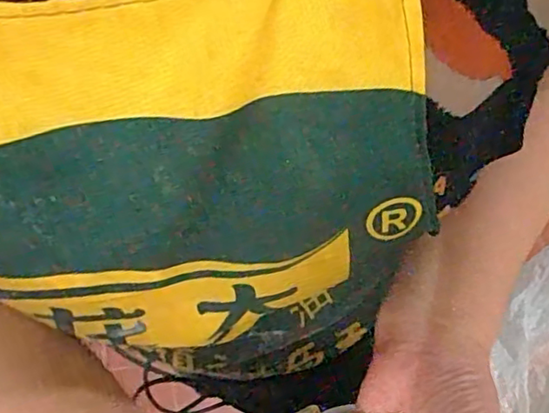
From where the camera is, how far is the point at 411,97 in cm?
21.5

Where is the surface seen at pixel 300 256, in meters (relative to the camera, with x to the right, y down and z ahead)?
(0.014, 0.023, 0.269)

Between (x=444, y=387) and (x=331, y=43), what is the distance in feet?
0.54

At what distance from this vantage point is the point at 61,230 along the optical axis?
0.25 meters

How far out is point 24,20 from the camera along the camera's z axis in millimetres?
195

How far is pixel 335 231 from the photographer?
25.9 centimetres

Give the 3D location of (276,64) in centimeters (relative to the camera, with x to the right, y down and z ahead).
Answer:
(0.3, -4.6, 20.8)

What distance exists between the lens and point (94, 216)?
251 millimetres

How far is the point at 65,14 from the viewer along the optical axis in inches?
7.65

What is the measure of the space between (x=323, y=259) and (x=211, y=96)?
3.66 inches

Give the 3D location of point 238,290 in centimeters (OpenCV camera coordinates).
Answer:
(-1.5, 4.1, 28.3)

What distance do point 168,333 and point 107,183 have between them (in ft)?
0.32

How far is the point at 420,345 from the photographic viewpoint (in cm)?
28.1

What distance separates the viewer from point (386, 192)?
246mm

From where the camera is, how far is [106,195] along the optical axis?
0.24 metres

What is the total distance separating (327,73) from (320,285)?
0.11 meters

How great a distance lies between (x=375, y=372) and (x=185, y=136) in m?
0.15
